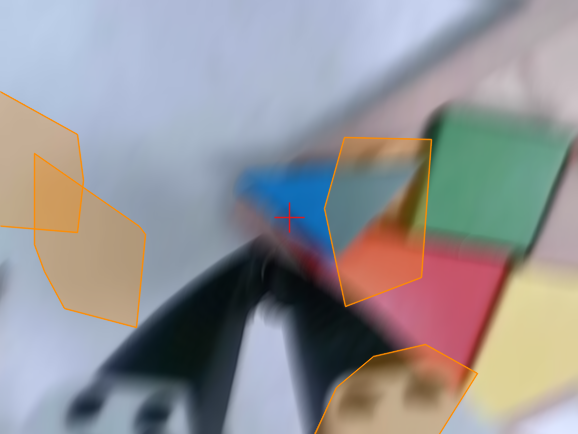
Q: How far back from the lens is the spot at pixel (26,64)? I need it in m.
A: About 0.111 m
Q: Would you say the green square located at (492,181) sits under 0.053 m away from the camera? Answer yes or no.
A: No
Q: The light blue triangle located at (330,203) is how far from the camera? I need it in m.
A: About 0.106 m
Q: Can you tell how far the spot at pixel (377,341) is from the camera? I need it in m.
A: About 0.091 m
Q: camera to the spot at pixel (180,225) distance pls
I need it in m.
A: About 0.123 m
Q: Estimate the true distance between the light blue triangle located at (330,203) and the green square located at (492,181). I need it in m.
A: About 0.044 m
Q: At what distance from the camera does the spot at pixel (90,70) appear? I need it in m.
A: About 0.111 m
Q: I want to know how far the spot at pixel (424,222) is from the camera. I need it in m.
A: About 0.112 m
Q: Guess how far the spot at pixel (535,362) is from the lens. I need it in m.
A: About 0.125 m
